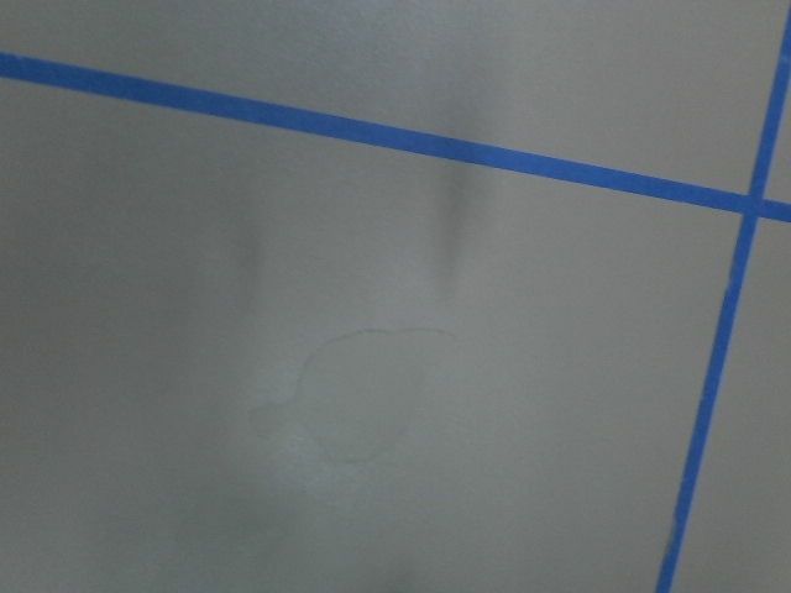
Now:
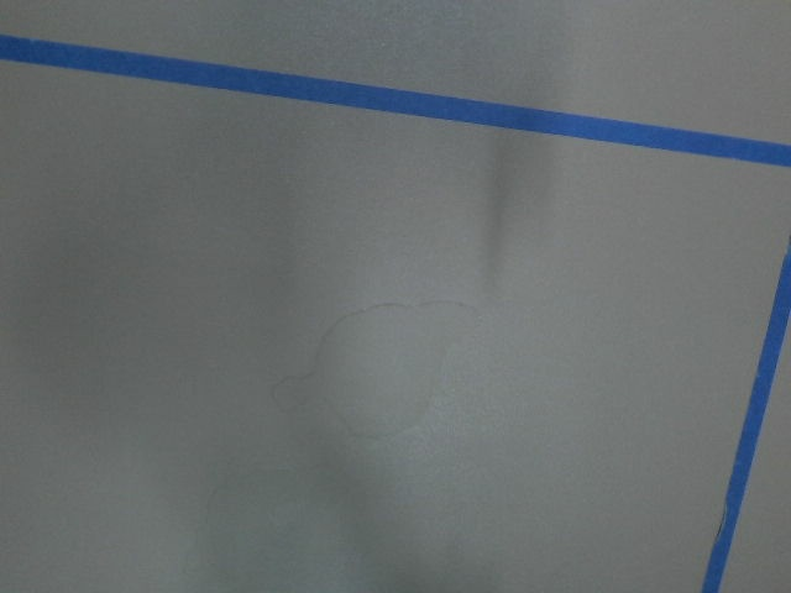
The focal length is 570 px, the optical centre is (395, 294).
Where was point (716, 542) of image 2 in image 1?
[666, 556]
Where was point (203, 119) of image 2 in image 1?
[193, 142]
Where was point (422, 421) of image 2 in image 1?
[399, 445]
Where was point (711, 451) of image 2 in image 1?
[662, 469]
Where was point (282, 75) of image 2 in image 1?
[275, 104]
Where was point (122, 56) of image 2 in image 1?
[112, 75]
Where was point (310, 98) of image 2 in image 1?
[302, 127]
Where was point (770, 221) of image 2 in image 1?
[713, 259]
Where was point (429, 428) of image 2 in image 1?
[406, 451]
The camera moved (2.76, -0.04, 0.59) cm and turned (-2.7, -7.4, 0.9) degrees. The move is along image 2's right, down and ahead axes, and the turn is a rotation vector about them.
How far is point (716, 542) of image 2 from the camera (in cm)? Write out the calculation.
In image 1: (666, 556)
Lens distortion: small
Without the rotation = (666, 556) rotated by (2.7, 7.4, -0.9) degrees = (760, 537)
Parallax in x = 760 - 716 = 44 px
Pixels from centre = 760 - 395 = 365 px
Depth = (focal length · move right - pixels from centre · move ahead) / parallax = (570 · 2.76 - 365 · 0.59) / 44 = (1573.2 - 215.35) / 44 = 1357.85 / 44 = 30.9 cm
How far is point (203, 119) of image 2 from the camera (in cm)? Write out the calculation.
In image 1: (193, 142)
Lens distortion: small
Without the rotation = (193, 142) rotated by (2.7, 7.4, -0.9) degrees = (268, 122)
Parallax in x = 268 - 203 = 65 px
Pixels from centre = 268 - 395 = -127 px
Depth = (focal length · move right - pixels from centre · move ahead) / parallax = (570 · 2.76 - (-127) · 0.59) / 65 = (1573.2 - (-74.93)) / 65 = 1648.13 / 65 = 25.4 cm
